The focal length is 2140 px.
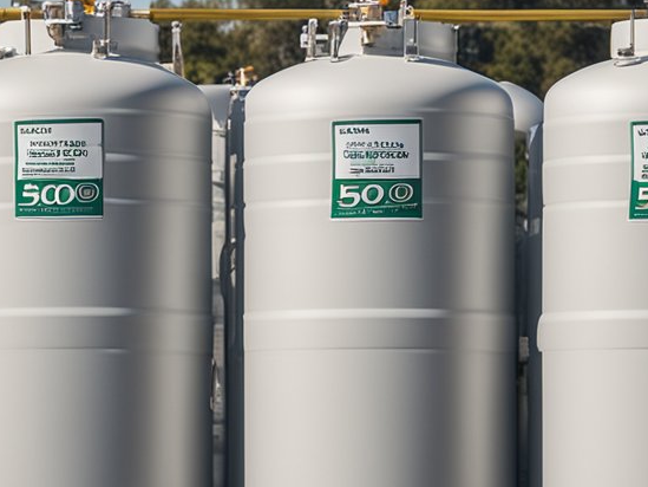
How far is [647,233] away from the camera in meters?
11.0

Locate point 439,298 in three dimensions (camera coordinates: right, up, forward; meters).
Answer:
(0.60, -0.28, 11.12)

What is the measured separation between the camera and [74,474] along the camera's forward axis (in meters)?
11.1

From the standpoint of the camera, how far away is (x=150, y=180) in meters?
11.2

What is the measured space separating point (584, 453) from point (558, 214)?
1.26m

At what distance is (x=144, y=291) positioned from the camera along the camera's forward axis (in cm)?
1124

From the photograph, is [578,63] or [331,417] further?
[578,63]

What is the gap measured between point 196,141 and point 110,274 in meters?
0.89

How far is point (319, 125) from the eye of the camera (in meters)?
11.2

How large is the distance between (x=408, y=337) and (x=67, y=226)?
1858mm

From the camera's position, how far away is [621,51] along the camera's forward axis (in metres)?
11.6

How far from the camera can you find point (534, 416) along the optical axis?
38.3 feet

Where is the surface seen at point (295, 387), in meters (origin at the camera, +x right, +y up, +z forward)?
(-0.15, -0.75, 11.19)

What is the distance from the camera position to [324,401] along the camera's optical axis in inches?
437

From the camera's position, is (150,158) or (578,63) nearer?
(150,158)

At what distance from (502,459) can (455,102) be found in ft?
6.25

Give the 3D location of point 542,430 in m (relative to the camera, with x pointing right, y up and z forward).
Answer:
(1.17, -1.00, 11.47)

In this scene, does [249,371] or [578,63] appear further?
[578,63]

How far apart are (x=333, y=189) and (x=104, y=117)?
49.1 inches

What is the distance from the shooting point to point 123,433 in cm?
1118

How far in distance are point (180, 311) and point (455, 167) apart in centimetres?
165
